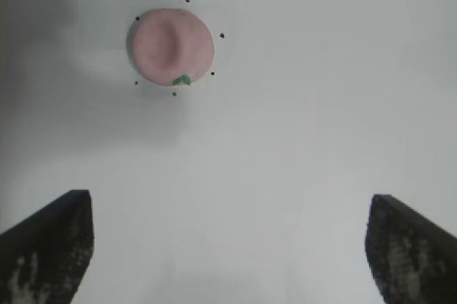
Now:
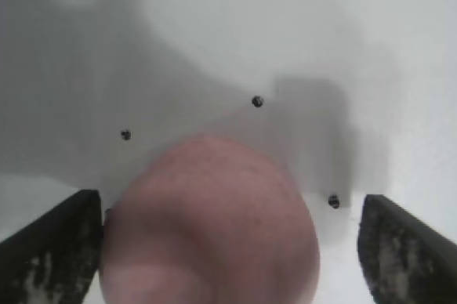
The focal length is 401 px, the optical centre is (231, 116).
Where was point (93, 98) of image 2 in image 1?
[142, 7]
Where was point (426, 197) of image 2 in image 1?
[297, 49]
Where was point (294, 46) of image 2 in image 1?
out of view
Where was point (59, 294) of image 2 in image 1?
on the gripper
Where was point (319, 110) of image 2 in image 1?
[247, 10]
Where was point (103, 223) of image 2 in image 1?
on the gripper
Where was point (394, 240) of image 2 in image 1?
on the gripper
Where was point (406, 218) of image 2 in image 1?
on the gripper
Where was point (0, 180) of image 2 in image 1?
[98, 47]
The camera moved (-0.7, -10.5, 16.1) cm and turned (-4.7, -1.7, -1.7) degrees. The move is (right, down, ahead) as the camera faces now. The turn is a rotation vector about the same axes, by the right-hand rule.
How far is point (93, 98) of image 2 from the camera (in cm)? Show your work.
In image 1: (142, 7)
Lens distortion: small
Without the rotation = (142, 7) rotated by (4.7, 1.7, 1.7) degrees = (156, -31)
Shift in y = -31 - 98 = -129 px
Pixels from centre = -31 - 116 = -147 px
Depth = (focal length * move down - pixels from centre * move ahead) / shift = (401 * (-10.5) - (-147) * 16.1) / (-129) = (-4210.5 - (-2366.7)) / (-129) = -1843.8 / (-129) = 14.3 cm
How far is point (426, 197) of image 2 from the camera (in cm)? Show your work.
In image 1: (297, 49)
Lens distortion: small
Without the rotation = (297, 49) rotated by (4.7, 1.7, 1.7) degrees = (313, 16)
Shift in y = 16 - 197 = -181 px
Pixels from centre = 16 - 116 = -100 px
Depth = (focal length * move down - pixels from centre * move ahead) / shift = (401 * (-10.5) - (-100) * 16.1) / (-181) = (-4210.5 - (-1610)) / (-181) = -2600.5 / (-181) = 14.4 cm
